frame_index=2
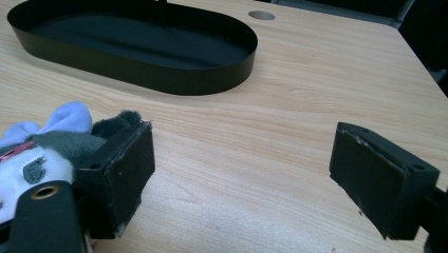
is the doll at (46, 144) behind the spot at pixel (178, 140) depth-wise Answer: no
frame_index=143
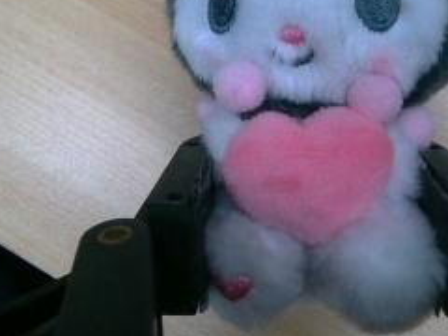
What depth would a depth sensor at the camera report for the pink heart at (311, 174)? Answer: 0.065 m
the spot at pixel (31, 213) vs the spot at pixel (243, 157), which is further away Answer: the spot at pixel (31, 213)
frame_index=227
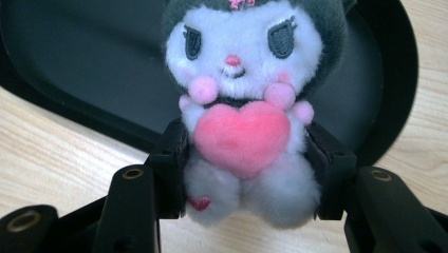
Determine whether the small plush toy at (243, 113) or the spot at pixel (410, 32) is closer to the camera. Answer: the small plush toy at (243, 113)
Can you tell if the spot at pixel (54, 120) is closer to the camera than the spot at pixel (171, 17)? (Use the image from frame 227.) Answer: no
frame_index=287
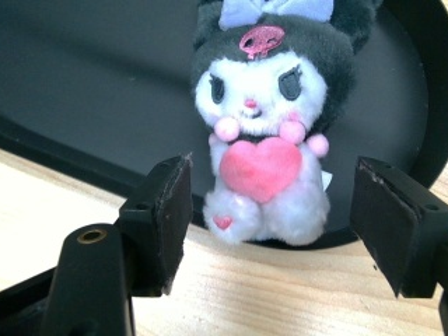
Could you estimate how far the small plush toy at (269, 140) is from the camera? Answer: 0.117 m
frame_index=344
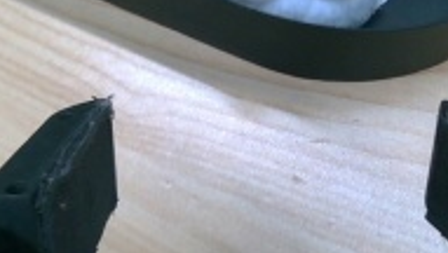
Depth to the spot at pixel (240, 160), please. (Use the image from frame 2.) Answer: 0.175 m
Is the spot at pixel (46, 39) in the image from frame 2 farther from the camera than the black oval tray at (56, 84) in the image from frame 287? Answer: yes
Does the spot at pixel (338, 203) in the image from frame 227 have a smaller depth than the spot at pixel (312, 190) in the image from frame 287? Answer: yes
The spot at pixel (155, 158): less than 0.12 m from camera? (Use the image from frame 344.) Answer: no
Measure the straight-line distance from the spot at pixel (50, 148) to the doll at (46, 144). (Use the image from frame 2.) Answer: 0.003 m
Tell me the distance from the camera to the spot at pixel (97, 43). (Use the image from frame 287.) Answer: 0.181 m
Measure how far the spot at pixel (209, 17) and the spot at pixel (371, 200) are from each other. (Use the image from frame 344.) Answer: 0.079 m
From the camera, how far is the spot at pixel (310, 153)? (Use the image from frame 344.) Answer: 0.165 m
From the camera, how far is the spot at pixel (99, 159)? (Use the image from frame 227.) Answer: 0.169 m
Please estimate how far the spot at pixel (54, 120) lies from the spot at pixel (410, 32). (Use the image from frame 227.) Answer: 0.243 m
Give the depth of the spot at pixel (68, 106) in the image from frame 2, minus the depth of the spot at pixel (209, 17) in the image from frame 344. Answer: -0.036 m
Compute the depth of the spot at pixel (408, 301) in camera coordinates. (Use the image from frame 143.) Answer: 0.066 m
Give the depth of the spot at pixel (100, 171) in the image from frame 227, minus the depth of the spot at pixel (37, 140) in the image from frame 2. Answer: 0.062 m
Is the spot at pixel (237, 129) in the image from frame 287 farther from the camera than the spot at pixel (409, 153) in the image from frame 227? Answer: no
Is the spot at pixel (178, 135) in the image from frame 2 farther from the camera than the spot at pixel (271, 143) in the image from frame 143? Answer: yes
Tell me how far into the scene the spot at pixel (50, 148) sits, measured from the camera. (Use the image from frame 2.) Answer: 0.105 m
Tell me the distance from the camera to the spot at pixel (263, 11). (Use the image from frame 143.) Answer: 0.067 m
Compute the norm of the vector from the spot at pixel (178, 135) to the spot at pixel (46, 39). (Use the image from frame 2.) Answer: 0.176 m
